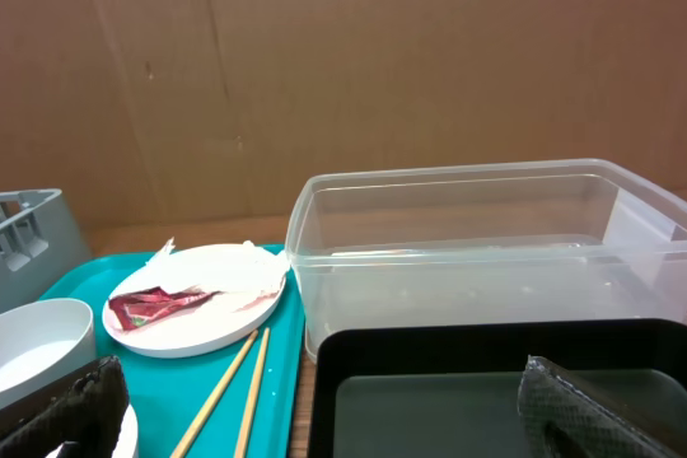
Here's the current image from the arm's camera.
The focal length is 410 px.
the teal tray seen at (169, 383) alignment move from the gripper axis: Left by 12.6 cm, down by 18.7 cm.
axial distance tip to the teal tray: 18.2 cm.
